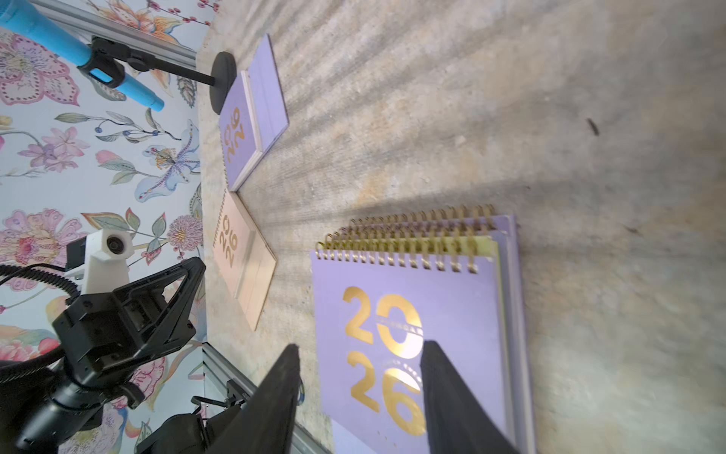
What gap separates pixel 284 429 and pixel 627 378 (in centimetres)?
16.8

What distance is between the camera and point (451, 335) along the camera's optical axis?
137 millimetres

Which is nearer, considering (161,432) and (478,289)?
(478,289)

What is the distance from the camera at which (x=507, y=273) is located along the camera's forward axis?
5.47 inches

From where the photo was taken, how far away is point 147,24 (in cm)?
61.5

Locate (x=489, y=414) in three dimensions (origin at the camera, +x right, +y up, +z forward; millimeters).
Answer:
(69, -93, 129)

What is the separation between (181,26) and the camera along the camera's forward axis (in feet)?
2.048

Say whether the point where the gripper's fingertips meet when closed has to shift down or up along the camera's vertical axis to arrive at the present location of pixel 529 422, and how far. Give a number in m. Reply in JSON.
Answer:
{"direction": "down", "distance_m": 0.061}

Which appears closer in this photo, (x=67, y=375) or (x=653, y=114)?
(x=653, y=114)

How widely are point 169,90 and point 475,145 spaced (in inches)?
32.71

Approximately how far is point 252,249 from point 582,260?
421 mm

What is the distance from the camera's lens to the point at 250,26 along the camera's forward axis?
434mm

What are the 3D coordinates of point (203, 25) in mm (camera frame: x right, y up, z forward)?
(-374, 442, 627)

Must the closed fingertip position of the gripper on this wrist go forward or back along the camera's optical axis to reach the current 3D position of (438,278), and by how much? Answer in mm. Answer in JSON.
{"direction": "forward", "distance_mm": 46}

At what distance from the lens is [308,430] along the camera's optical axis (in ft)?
1.103

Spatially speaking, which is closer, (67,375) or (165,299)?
(67,375)

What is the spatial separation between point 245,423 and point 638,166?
19.2 cm

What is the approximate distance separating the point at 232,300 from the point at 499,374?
0.523 meters

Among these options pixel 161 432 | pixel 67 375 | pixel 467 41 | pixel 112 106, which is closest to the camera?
pixel 467 41

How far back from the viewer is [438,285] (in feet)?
0.462

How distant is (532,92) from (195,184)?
798mm

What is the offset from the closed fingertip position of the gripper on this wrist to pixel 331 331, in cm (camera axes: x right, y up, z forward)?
(-2.0, -3.7, 11.5)

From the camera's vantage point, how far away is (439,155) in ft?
0.645

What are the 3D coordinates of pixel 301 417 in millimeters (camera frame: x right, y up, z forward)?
(-72, -253, 346)

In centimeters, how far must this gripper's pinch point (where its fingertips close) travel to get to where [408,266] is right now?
7.1

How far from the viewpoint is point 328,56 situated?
0.289 meters

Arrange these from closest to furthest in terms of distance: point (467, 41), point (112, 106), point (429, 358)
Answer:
point (429, 358)
point (467, 41)
point (112, 106)
